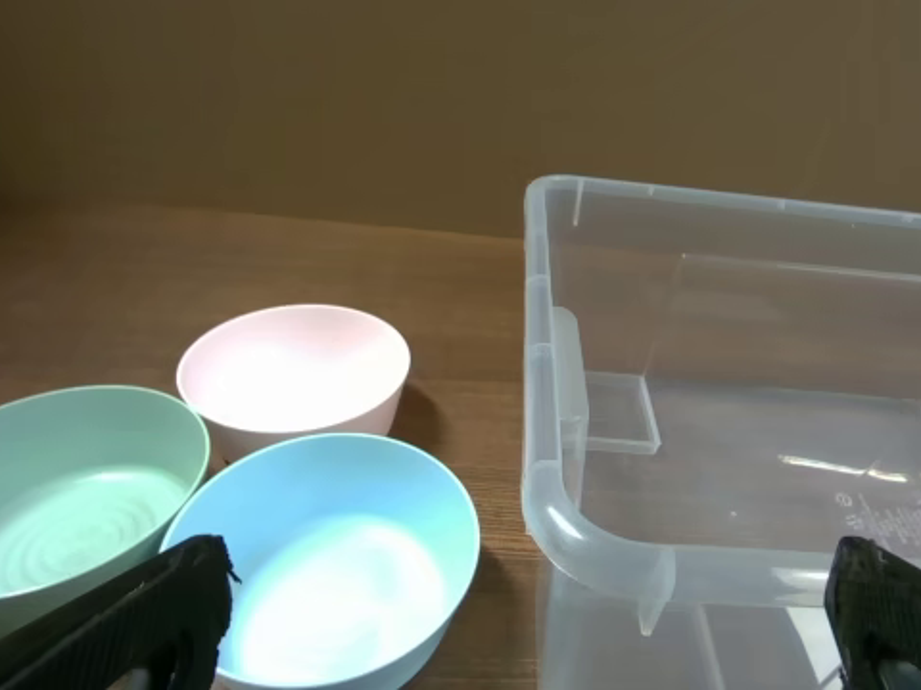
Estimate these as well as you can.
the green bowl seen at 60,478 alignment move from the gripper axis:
22.8 centimetres left, then 11.6 centimetres down
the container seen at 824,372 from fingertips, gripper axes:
20.0 centimetres right, then 13.2 centimetres down, then 30.5 centimetres forward
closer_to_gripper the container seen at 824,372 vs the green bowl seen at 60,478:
the green bowl
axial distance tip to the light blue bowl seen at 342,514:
16.1 centimetres
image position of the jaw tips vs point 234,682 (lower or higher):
higher
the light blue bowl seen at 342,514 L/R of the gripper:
left
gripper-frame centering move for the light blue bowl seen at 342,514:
9.1 centimetres left, then 13.1 centimetres down
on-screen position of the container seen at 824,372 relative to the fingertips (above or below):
above
